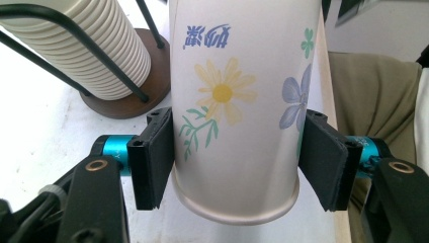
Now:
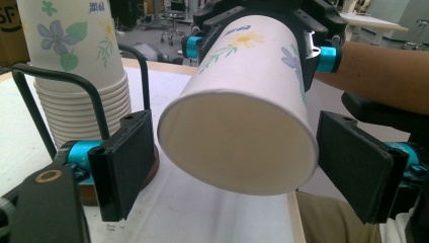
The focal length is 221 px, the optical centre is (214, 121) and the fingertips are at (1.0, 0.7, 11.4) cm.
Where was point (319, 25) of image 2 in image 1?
out of view
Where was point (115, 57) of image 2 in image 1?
out of view
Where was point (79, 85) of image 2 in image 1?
[44, 19]
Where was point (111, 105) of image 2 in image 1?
[96, 23]
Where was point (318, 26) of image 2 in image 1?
out of view
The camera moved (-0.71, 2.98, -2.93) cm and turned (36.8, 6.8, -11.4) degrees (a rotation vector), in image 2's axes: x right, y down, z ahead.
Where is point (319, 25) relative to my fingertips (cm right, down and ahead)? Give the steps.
Match in image 1: out of view, so can't triangulate
Estimated depth: about 14.5 cm
Right of the camera = (x - centre x) * depth / focal length = (319 - 214) * 14.5 / 221 = 6.9 cm
Down from the camera = (y - centre y) * depth / focal length = (25 - 121) * 14.5 / 221 = -6.3 cm
From the fingertips = (right, down, depth) - fingertips = (6.9, -6.3, 14.5) - (1.0, 0.7, 11.4) = (5.9, -7.0, 3.1) cm
Between the fingers? no
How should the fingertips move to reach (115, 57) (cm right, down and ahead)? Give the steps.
Match in image 1: out of view, so can't triangulate
Estimated depth: about 18.6 cm
Right of the camera = (x - centre x) * depth / focal length = (115 - 214) * 18.6 / 221 = -8.3 cm
Down from the camera = (y - centre y) * depth / focal length = (57 - 121) * 18.6 / 221 = -5.4 cm
From the fingertips = (right, down, depth) - fingertips = (-8.3, -5.4, 18.6) - (1.0, 0.7, 11.4) = (-9.3, -6.1, 7.2) cm
Between the fingers? no
